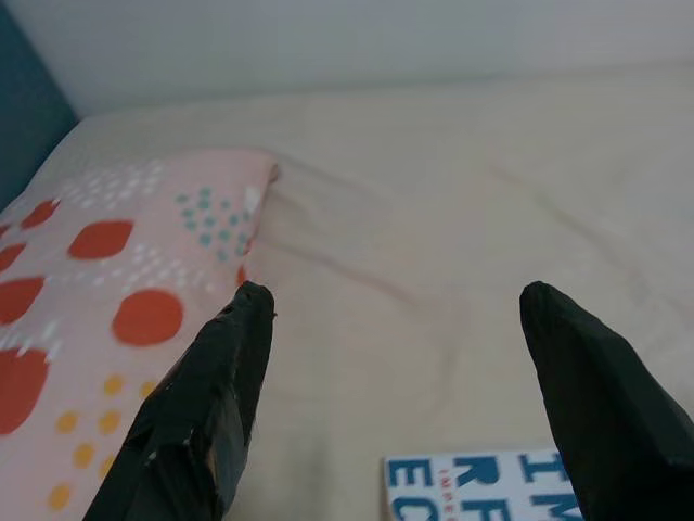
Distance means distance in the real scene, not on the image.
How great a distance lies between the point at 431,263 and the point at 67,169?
25.02 inches

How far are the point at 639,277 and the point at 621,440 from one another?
1.699 ft

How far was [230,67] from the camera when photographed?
81.9 centimetres

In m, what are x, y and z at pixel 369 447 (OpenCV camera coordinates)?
(0.016, 0.171, 0.408)

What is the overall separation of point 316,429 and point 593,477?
381mm

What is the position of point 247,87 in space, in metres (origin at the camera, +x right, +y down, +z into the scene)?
(-0.197, -0.330, 0.844)

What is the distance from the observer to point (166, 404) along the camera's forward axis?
0.213 feet

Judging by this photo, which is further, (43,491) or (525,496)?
(525,496)

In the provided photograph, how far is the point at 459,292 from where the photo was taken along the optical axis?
511 millimetres

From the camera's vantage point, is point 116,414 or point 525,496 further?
point 525,496

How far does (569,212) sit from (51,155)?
0.852 m

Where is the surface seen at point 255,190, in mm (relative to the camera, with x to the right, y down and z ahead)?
(-123, -90, 571)

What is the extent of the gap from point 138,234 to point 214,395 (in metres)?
0.410

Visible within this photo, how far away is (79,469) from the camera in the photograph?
290 mm

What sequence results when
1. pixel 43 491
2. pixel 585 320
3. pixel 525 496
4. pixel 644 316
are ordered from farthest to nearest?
pixel 644 316 → pixel 525 496 → pixel 43 491 → pixel 585 320

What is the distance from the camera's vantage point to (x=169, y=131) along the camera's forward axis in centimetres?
79.6

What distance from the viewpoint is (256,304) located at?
0.095 meters

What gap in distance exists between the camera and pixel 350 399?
0.440m

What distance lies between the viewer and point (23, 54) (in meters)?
0.765

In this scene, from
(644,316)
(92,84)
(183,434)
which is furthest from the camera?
(92,84)

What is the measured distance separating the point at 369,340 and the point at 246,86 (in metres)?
0.593

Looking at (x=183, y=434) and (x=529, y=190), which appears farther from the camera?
(x=529, y=190)

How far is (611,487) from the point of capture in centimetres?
6.8
